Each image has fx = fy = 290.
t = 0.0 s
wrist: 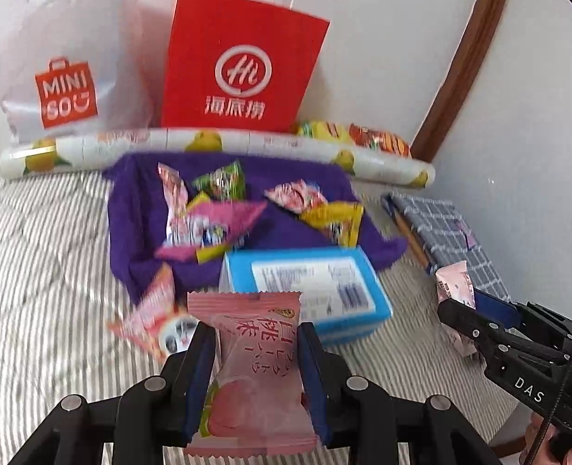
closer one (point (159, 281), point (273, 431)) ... point (273, 431)
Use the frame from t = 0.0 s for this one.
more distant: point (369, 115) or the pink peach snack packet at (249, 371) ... point (369, 115)
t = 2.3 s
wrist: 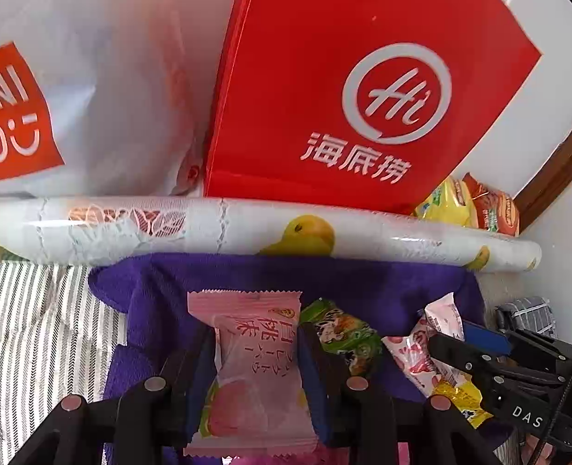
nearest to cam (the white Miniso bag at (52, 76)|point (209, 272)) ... white Miniso bag at (52, 76)
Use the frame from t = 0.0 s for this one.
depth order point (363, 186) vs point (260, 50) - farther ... point (363, 186)
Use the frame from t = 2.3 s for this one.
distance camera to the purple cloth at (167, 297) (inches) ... 6.6
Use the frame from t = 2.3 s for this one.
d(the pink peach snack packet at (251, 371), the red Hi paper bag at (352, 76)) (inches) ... 6.7
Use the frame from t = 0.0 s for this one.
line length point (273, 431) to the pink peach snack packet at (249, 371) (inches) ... 1.0
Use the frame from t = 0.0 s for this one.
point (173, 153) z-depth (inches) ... 14.7
